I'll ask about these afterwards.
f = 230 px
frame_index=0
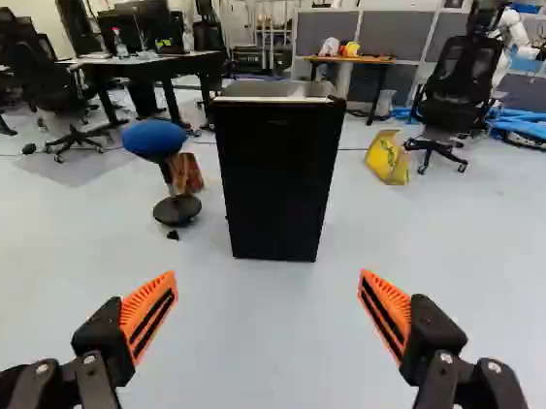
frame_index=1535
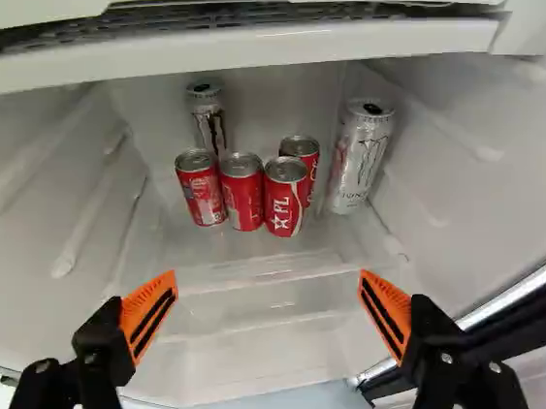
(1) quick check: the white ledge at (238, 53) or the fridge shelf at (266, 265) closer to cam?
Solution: the white ledge
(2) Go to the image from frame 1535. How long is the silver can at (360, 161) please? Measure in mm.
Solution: 157 mm
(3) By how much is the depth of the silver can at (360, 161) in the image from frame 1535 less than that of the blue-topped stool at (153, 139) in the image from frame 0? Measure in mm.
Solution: 806 mm
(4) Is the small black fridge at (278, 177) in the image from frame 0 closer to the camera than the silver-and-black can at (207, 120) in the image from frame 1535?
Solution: no
